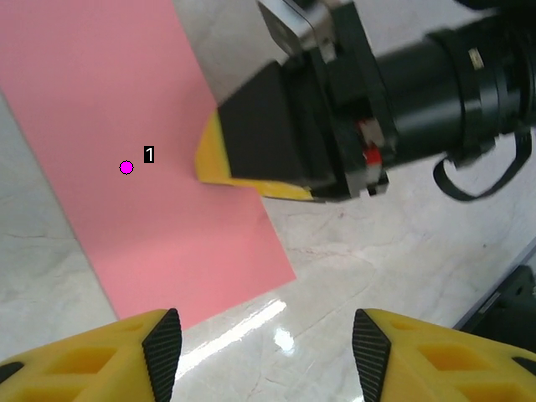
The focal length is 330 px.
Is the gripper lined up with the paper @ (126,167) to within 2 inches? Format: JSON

{"answer": false}

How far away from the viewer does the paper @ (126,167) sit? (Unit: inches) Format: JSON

{"answer_in": 7.6}

